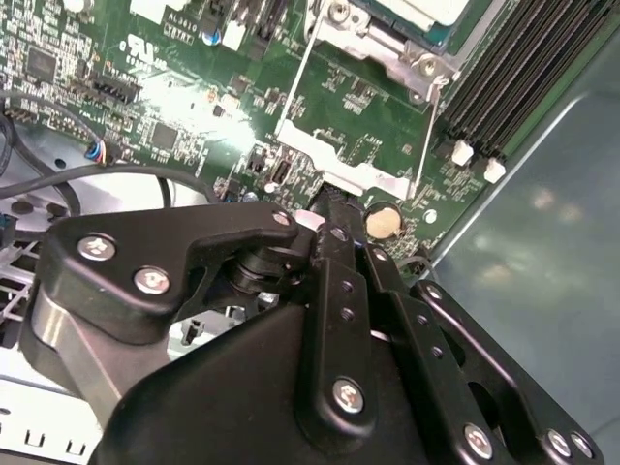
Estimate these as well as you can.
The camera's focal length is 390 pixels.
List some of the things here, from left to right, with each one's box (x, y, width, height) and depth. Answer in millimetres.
1. green circuit board: [0, 0, 487, 258], 183 mm
2. black cable: [15, 131, 66, 86], 190 mm
3. black cable: [157, 176, 15, 32], 206 mm
4. black cable: [396, 256, 44, 27], 229 mm
5. black memory slot: [442, 0, 178, 156], 168 mm

